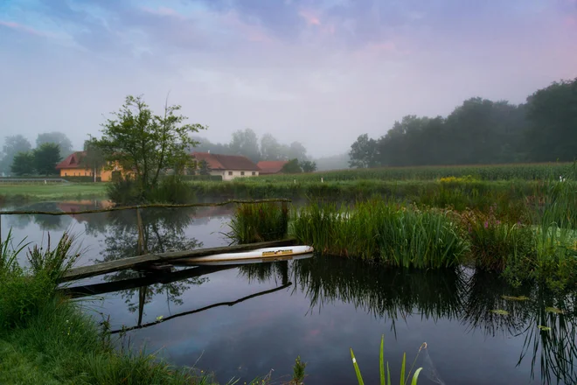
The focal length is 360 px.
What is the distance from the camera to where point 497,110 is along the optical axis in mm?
54250

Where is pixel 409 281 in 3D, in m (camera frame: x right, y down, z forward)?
(1.87, 1.37, 5.59)

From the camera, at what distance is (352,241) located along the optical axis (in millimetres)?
6855

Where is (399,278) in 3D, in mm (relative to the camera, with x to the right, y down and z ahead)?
(1759, 1359, 5723)

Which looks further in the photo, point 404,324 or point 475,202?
point 475,202

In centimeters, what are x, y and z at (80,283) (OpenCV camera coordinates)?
(-317, 138, 553)

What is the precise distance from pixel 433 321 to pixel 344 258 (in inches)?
112

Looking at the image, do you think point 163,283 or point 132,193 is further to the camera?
point 132,193

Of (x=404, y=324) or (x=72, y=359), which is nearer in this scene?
(x=72, y=359)

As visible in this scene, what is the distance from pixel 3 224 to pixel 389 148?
166 ft

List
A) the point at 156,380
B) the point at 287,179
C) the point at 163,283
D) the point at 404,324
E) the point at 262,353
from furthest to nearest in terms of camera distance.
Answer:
1. the point at 287,179
2. the point at 163,283
3. the point at 404,324
4. the point at 262,353
5. the point at 156,380

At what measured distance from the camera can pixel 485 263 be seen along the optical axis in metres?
6.05

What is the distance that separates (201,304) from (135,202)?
1196 cm

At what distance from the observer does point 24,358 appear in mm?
2672

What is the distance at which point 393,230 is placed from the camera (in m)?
6.27

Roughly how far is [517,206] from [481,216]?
1.15 m

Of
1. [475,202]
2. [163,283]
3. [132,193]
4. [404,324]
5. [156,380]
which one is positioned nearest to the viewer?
[156,380]

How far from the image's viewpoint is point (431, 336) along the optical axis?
3855mm

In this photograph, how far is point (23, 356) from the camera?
271 cm

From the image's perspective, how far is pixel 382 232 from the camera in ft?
21.6

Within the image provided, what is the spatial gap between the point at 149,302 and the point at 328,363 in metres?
2.75

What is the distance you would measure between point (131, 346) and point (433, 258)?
479 centimetres

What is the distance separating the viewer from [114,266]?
17.9 ft
